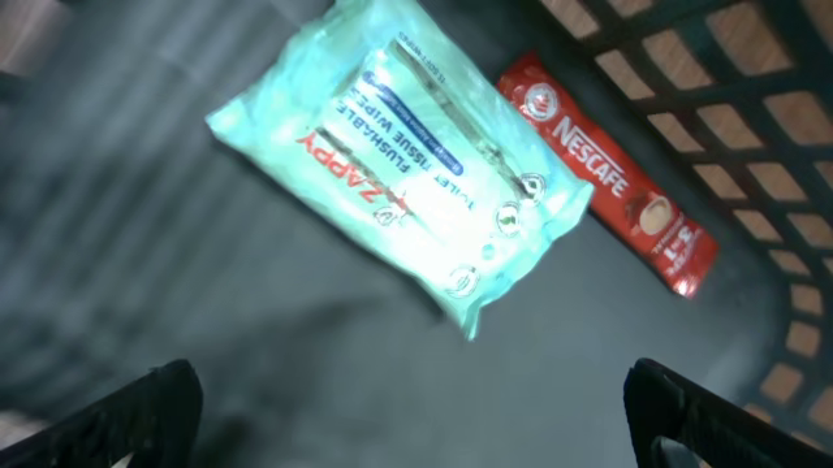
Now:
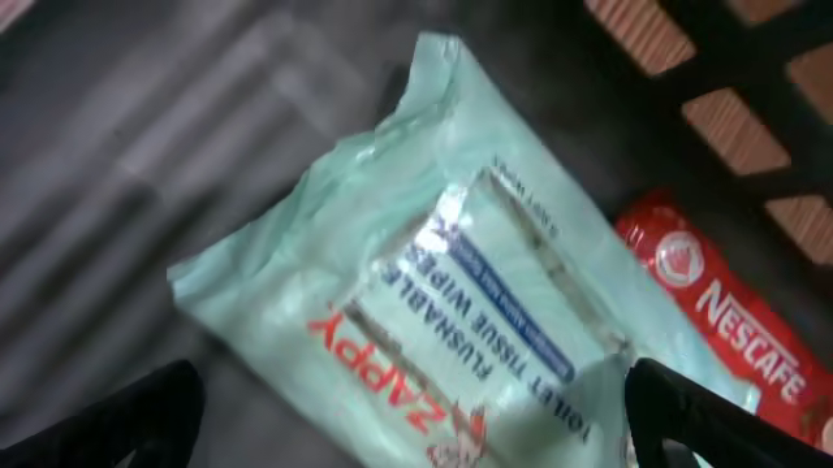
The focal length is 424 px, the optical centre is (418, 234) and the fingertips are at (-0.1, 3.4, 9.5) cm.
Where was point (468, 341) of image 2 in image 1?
[392, 148]
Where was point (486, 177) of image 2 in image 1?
[394, 44]
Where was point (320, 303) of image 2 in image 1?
[302, 127]
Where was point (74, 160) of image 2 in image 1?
[130, 52]
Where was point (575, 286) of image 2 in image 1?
[461, 115]
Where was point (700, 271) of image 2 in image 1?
[556, 110]
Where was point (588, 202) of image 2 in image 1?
[467, 60]
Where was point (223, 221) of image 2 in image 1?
[235, 86]
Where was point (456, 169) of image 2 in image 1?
[375, 41]
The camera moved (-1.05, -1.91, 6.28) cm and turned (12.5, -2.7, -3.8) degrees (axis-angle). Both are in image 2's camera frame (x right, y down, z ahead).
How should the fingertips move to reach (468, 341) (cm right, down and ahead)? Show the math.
Match in image 1: (392, 148)
Lens distortion: small
With the camera's turn undone = (392, 148) rotated by (-12.5, 2.7, 3.8) degrees = (415, 241)
Disparity in y = 241 - 341 = -100 px
Pixels from centre = 241 - 234 = 7 px
Depth = (focal length * move down - pixels from centre * move ahead) / disparity = (424 * (-1.91) - 7 * 6.28) / (-100) = (-809.84 - 43.96) / (-100) = -853.8 / (-100) = 8.5 cm
Right of the camera = (x - centre x) * depth / focal length = (468 - 418) * 8.5 / 424 = 1.0 cm
Down from the camera = (y - centre y) * depth / focal length = (341 - 234) * 8.5 / 424 = 2.1 cm
From the fingertips = (right, down, depth) - fingertips = (1.0, 2.1, 8.5) - (-0.1, 3.4, 9.5) = (1.1, -1.3, -1.0) cm
Would closing now pinch that exact spot? maybe
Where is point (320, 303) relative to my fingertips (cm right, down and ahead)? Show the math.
Match in image 1: (302, 127)
Lens distortion: small
With the camera's turn undone = (302, 127) rotated by (-12.5, 2.7, 3.8) degrees = (331, 216)
Disparity in y = 216 - 303 = -87 px
Pixels from centre = 216 - 234 = -18 px
Depth = (focal length * move down - pixels from centre * move ahead) / disparity = (424 * (-1.91) - (-18) * 6.28) / (-87) = (-809.84 - (-113.04)) / (-87) = -696.8 / (-87) = 8.0 cm
Right of the camera = (x - centre x) * depth / focal length = (320 - 418) * 8.0 / 424 = -1.8 cm
Down from the camera = (y - centre y) * depth / focal length = (303 - 234) * 8.0 / 424 = 1.3 cm
From the fingertips = (right, down, depth) - fingertips = (-1.8, 1.3, 8.0) - (-0.1, 3.4, 9.5) = (-1.7, -2.1, -1.5) cm
Would closing now pinch that exact spot? no
